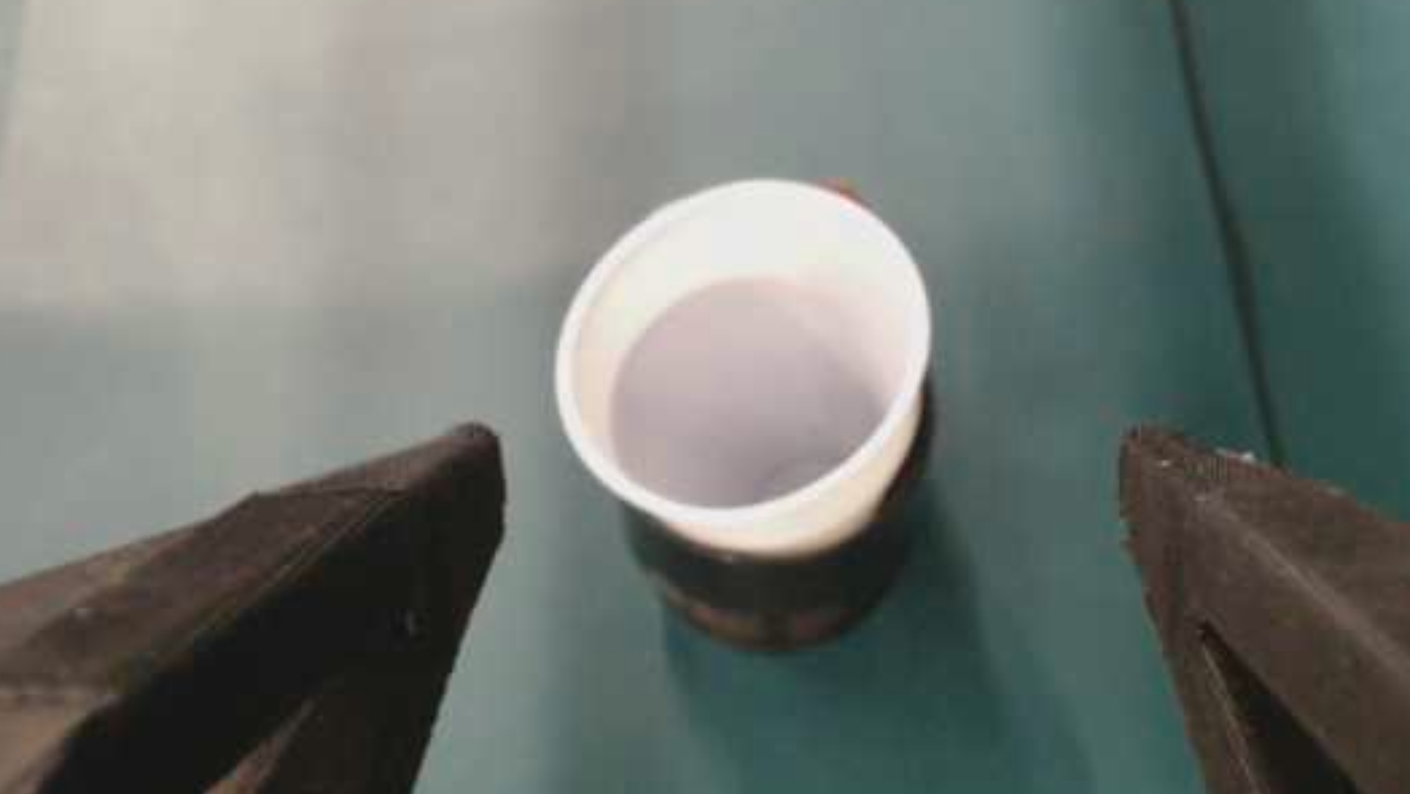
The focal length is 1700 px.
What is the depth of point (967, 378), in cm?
44.1
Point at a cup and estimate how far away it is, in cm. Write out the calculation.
Pixel: (741, 378)
Edge pixels: (742, 181), (742, 641)
Apparent span = 641 - 181 = 460 px
True span ≈ 10.7 cm
Distance = focal length * true span / apparent span = 1700 * 10.7 / 460 = 39.5 cm
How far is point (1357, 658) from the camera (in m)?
0.077
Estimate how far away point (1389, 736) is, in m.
0.074
